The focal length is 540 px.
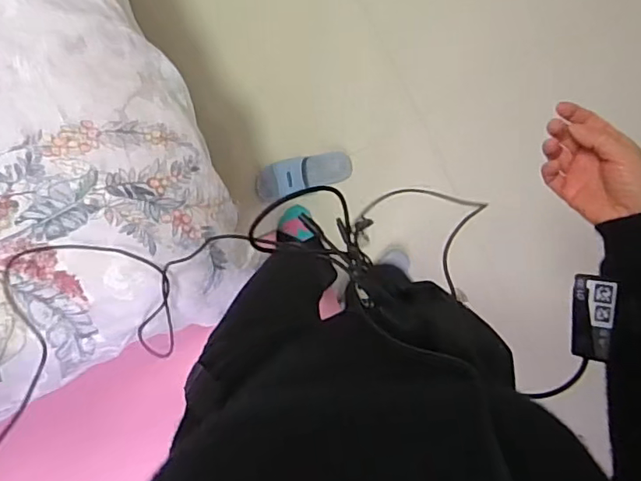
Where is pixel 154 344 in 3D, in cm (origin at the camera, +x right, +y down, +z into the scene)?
(-28.8, 18.3, 97.7)

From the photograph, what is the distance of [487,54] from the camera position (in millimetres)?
1915

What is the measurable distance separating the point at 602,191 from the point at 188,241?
63.6 centimetres

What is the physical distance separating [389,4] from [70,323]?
1.680 meters

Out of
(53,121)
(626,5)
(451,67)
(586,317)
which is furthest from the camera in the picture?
(451,67)

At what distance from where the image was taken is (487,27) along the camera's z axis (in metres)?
1.931

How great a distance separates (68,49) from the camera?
0.837m

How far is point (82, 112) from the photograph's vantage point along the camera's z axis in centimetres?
83.1

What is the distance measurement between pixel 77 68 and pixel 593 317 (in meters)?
0.786

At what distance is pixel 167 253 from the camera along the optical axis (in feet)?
2.882

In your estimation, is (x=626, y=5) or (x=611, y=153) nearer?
(x=611, y=153)

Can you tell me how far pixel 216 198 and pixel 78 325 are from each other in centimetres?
29.2

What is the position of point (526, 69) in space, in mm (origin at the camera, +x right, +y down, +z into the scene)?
(738, -607, 1864)

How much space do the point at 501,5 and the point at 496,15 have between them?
0.124 feet

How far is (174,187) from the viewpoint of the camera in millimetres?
888

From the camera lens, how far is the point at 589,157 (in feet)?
1.567

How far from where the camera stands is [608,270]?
18.23 inches

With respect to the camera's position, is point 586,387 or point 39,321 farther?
point 39,321

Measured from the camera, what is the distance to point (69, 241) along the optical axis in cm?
84.3

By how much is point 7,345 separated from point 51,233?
0.601ft

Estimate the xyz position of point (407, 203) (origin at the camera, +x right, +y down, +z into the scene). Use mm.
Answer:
(223, -93, 1345)

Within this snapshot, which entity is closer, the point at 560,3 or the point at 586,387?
the point at 586,387

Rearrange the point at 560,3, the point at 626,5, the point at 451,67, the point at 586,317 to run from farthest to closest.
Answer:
1. the point at 451,67
2. the point at 560,3
3. the point at 626,5
4. the point at 586,317
